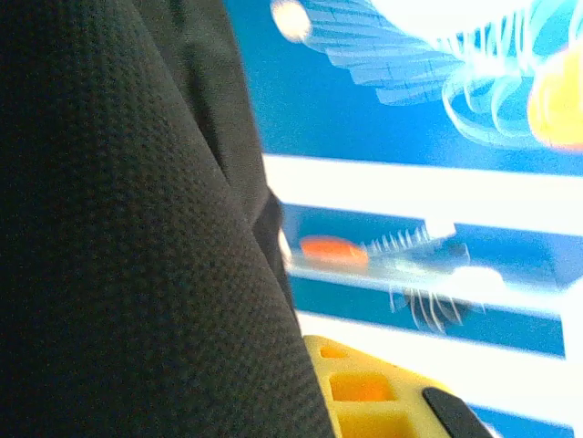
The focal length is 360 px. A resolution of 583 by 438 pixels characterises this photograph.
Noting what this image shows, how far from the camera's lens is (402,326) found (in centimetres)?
81.5

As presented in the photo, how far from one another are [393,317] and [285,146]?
0.511m

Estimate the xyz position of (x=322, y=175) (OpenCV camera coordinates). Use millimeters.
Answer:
(47, -66, 573)

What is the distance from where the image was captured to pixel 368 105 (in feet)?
1.404

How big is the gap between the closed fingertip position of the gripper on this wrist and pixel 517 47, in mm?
368

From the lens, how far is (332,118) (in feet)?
1.505

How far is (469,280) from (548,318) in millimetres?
175

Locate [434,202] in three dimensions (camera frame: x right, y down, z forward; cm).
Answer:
(22.7, -2.4, 57.3)

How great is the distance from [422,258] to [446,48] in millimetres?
507

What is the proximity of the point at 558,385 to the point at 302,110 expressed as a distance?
2.462ft

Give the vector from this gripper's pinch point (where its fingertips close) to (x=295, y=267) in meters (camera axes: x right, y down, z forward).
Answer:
(0.006, 0.093, 0.808)

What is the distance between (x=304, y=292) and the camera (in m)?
0.884

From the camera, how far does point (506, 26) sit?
31.4cm

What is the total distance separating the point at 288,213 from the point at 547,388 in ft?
2.070

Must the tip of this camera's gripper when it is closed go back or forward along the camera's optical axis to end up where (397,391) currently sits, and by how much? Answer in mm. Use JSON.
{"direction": "back", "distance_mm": 29}

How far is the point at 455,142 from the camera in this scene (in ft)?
1.479

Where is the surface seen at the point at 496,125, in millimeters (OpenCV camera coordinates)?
(237, -106, 413)

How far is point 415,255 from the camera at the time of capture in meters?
0.763

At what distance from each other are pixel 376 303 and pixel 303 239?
0.772 feet

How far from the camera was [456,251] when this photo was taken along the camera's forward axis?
703 mm

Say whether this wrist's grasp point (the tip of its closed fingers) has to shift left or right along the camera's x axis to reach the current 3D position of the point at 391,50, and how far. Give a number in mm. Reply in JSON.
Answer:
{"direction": "right", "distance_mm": 98}

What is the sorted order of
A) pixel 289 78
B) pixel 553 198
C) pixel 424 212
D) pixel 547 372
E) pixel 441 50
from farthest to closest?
pixel 547 372, pixel 424 212, pixel 553 198, pixel 289 78, pixel 441 50

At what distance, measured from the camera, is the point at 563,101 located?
1.206 feet

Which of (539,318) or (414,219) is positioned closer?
(414,219)

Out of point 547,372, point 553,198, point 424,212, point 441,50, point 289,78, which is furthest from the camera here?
point 547,372

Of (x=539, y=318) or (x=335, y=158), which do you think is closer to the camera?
(x=335, y=158)

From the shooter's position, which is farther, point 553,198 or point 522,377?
point 522,377
